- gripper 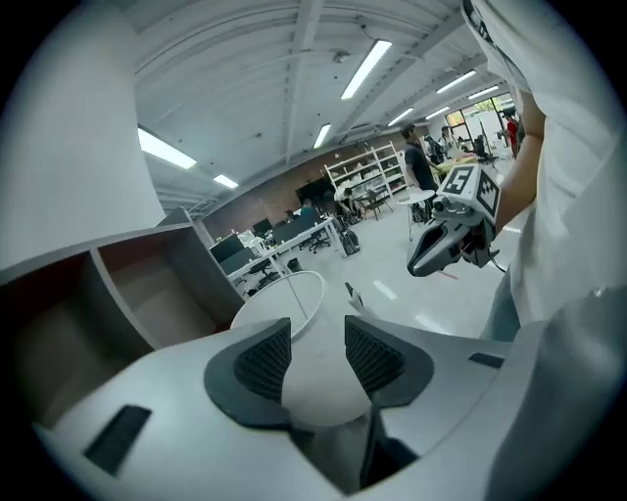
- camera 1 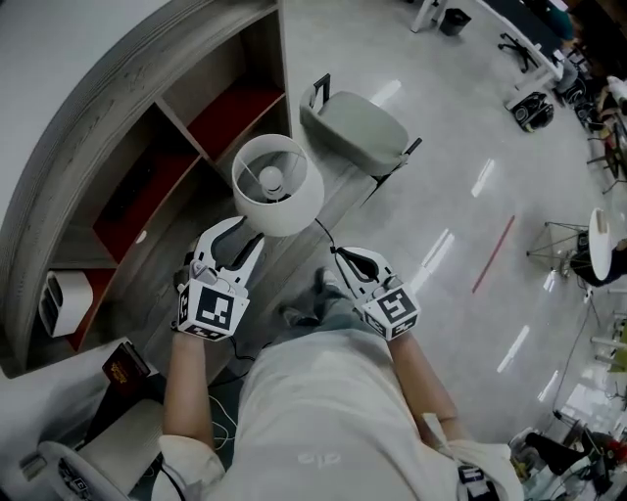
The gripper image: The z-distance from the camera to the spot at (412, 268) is 0.18 metres.
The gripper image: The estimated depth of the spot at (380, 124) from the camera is 3.74 metres.
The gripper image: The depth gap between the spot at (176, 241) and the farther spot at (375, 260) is 1.76 metres.
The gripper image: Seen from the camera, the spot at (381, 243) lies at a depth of 2.38 metres.
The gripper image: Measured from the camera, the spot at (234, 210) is 4.17 metres away.
